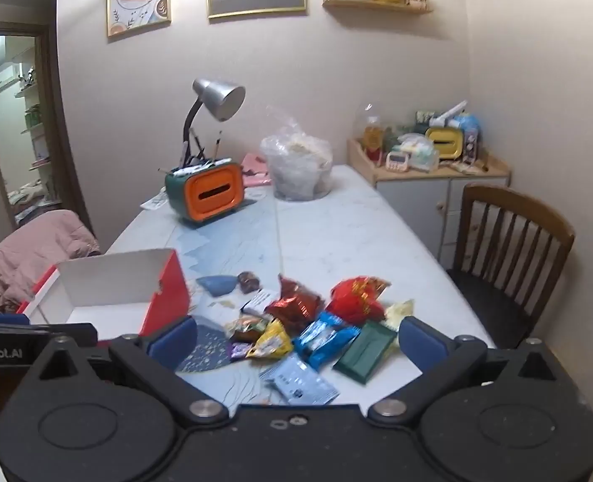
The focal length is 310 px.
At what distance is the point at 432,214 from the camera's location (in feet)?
3.467

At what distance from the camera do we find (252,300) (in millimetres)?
510

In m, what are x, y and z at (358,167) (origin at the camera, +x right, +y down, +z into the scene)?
(0.229, -0.275, 1.127)

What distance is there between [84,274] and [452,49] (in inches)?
60.66

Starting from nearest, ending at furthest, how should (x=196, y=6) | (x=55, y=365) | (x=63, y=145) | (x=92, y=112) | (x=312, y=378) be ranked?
(x=55, y=365), (x=312, y=378), (x=196, y=6), (x=92, y=112), (x=63, y=145)

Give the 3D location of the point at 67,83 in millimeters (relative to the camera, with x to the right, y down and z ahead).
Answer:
(-1028, -712, 982)

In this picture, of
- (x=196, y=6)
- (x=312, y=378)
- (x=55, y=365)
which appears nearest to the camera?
(x=55, y=365)

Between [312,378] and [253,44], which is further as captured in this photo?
[253,44]

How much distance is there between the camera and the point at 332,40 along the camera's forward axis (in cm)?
104.8

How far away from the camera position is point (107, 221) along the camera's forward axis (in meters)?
1.317

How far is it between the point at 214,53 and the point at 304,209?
0.757 m

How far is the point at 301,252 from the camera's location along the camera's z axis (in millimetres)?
666

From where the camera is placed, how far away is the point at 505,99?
943mm

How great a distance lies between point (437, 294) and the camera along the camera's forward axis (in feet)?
1.643

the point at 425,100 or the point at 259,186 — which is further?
the point at 425,100

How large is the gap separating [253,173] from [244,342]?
0.841 meters

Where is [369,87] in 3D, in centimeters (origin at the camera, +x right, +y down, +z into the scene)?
(29.8, -63.0, 114.4)

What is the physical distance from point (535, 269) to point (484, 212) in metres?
0.273

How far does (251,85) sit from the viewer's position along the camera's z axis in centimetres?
111.4

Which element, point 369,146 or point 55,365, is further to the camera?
point 369,146

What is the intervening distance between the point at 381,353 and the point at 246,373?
7.18 inches

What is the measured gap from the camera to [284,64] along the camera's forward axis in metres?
1.086

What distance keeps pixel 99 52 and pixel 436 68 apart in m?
1.453
